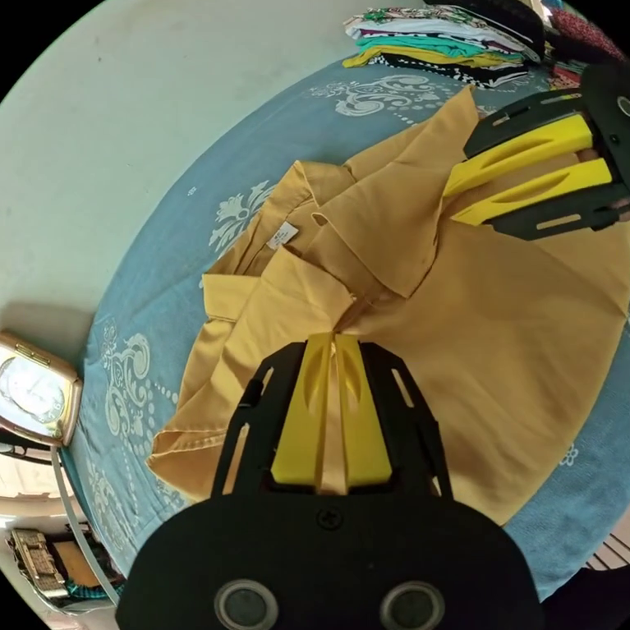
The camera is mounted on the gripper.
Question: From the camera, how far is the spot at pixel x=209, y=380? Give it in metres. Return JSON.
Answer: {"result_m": 0.294}

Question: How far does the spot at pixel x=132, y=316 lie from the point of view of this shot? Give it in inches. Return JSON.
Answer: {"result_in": 18.1}

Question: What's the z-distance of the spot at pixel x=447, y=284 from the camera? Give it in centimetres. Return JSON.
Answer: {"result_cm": 21.6}

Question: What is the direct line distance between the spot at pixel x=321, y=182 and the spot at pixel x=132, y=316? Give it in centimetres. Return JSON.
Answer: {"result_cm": 50.6}

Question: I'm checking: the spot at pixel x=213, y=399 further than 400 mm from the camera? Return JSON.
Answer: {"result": false}

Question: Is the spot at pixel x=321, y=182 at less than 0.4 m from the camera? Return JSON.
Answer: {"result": true}

